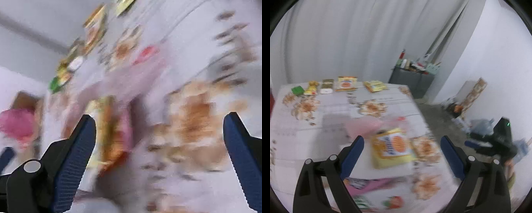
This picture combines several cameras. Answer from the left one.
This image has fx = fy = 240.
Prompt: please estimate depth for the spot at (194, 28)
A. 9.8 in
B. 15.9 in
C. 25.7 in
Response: A

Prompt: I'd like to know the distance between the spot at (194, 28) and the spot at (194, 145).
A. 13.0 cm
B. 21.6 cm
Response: A

